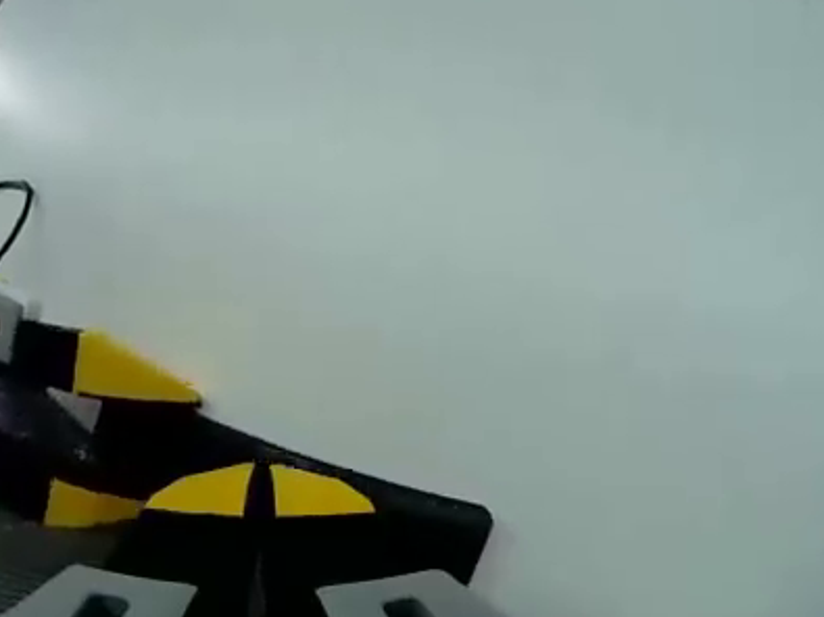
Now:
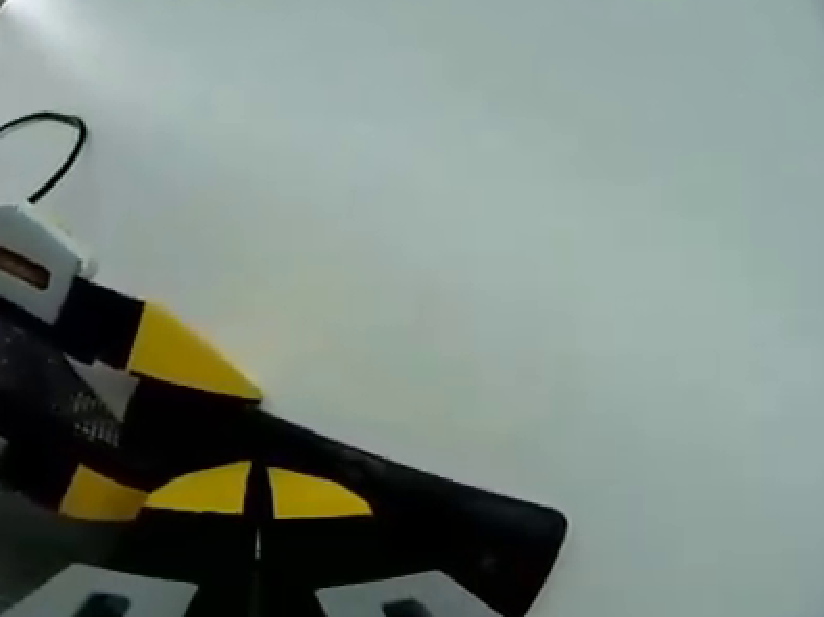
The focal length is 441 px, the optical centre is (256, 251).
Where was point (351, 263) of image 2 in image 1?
[279, 260]
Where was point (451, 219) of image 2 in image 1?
[367, 194]
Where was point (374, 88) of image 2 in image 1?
[277, 87]
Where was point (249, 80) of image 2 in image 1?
[165, 109]
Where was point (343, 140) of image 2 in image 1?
[254, 145]
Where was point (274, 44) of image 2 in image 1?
[183, 69]
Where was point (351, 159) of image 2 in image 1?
[264, 160]
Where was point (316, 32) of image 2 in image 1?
[218, 47]
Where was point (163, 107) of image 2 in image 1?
[97, 153]
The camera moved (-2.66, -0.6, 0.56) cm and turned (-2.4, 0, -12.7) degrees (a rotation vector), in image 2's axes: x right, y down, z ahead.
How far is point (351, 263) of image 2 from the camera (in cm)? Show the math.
Match in image 1: (279, 260)
Lens distortion: small
Corrected for the turn = (279, 260) rotated by (2.4, 0, 12.7) degrees = (278, 247)
Parallax in x = 278 − 351 = -73 px
Pixels from centre = 278 − 256 = 22 px
Depth = (focal length × move right − pixels from centre × move ahead) / parallax = (441 × (-2.66) − 22 × 0.56) / (-73) = (-1173.06 − 12.32) / (-73) = -1185.38 / (-73) = 16.2 cm
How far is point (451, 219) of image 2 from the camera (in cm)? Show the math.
Match in image 1: (367, 194)
Lens distortion: too large to triangulate
Depth by eye ≈ 14.9 cm
